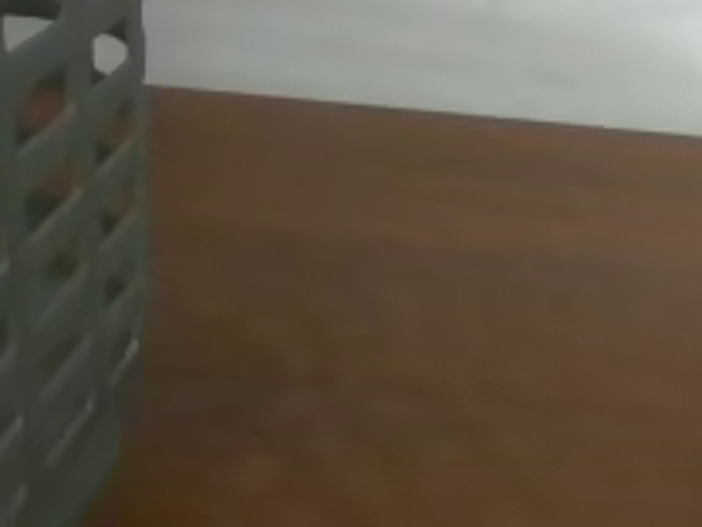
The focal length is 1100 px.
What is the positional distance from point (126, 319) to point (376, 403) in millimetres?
98

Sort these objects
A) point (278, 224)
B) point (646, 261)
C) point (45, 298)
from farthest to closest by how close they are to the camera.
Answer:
point (278, 224), point (646, 261), point (45, 298)

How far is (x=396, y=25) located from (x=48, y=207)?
35.2 cm

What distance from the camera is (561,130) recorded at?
0.608 metres

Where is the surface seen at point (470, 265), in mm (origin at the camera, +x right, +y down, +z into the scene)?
(54, 1, 487)

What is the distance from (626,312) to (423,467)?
12.7 centimetres

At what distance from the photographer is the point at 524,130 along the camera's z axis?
608 millimetres

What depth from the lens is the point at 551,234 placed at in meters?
0.506

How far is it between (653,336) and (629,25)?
22.1cm

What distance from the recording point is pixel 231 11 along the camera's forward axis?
0.641 meters

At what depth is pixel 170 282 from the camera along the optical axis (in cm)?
48.1

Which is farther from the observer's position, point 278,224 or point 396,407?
point 278,224

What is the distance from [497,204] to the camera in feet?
1.751

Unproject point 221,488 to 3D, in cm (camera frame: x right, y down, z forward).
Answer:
(-3.9, 7.2, 37.3)

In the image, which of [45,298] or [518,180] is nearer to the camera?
[45,298]

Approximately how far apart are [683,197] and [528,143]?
0.318 feet

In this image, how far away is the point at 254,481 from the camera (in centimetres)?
37.3

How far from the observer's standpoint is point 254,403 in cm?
40.9

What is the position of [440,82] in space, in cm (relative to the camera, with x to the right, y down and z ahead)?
(5.3, -10.3, 62.9)

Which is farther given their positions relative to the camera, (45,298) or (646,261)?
(646,261)

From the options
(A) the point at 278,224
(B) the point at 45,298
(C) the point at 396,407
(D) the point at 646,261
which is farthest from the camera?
(A) the point at 278,224

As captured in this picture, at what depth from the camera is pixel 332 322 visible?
17.78 inches

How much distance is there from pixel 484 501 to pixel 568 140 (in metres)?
0.288
